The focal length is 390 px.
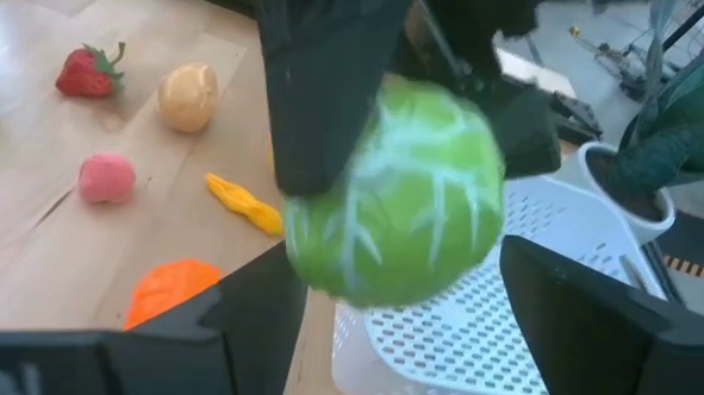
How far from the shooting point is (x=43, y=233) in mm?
223

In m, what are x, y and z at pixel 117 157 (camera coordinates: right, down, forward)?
(-0.145, -0.025, 0.241)

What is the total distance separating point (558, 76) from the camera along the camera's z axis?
0.610 metres

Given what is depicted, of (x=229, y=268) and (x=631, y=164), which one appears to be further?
(x=631, y=164)

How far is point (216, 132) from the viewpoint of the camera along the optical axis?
1.022 ft

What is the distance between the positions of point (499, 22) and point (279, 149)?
9.8cm

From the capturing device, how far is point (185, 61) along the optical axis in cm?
35.0

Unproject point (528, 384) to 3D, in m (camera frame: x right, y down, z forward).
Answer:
(0.122, 0.129, 0.265)

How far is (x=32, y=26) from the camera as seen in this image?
31.5cm

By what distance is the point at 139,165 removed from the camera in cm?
27.0

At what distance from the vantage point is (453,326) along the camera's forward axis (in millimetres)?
272

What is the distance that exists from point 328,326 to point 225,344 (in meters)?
0.191

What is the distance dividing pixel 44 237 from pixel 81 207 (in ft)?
0.083

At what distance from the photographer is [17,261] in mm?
210

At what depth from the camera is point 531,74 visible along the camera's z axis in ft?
1.880

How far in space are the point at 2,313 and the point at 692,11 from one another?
4156 mm

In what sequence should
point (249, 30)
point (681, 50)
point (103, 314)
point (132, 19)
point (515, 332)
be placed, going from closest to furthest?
point (103, 314), point (515, 332), point (132, 19), point (249, 30), point (681, 50)

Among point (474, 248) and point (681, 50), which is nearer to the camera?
point (474, 248)

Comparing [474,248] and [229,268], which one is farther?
[229,268]

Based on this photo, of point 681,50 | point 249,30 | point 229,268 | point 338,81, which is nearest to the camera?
point 338,81

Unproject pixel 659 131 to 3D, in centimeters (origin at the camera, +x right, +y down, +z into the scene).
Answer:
(22.9, -4.9, 28.0)

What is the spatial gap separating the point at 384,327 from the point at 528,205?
0.142 metres

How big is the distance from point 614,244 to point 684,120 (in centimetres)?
9.8
